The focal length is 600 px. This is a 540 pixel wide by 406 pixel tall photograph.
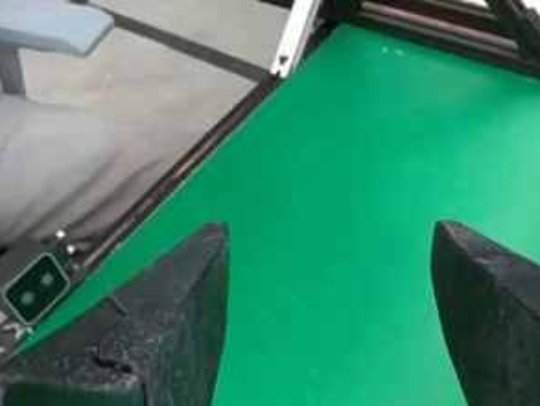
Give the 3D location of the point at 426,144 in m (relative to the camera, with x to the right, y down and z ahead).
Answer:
(0.139, -0.052, 0.527)

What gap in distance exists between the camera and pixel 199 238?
0.098 metres

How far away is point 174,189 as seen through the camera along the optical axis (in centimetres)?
53.1

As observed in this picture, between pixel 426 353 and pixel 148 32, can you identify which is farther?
pixel 148 32

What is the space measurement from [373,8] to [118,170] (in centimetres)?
38.1

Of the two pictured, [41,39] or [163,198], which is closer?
[163,198]

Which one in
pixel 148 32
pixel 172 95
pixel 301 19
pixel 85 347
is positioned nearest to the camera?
pixel 85 347

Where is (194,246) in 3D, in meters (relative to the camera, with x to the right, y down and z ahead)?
(-0.012, 0.007, 0.094)

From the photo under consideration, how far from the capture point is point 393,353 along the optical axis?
15.99 inches

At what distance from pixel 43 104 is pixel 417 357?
669 mm

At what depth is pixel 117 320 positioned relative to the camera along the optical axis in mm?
70

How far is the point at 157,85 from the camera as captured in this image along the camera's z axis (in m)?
2.037

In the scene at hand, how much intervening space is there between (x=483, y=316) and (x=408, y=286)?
14.15 inches

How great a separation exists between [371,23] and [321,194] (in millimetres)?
248

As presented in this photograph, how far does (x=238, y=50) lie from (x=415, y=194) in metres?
1.728

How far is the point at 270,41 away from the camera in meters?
2.130

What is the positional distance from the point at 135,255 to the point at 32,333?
0.303 ft

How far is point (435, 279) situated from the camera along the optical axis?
106 millimetres

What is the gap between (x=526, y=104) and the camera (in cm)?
54.6

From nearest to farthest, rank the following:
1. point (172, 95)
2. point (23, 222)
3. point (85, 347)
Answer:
1. point (85, 347)
2. point (23, 222)
3. point (172, 95)

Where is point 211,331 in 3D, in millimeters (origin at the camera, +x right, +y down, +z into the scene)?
(-9, 19, 91)

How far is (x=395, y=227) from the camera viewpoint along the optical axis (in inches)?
18.65

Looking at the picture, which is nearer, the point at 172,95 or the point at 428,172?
the point at 428,172
